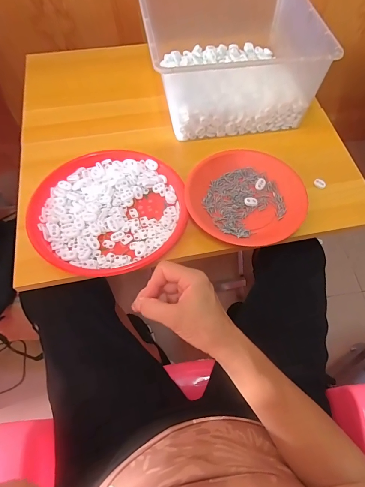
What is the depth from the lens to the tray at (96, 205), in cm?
50.3
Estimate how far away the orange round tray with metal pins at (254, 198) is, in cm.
51.1
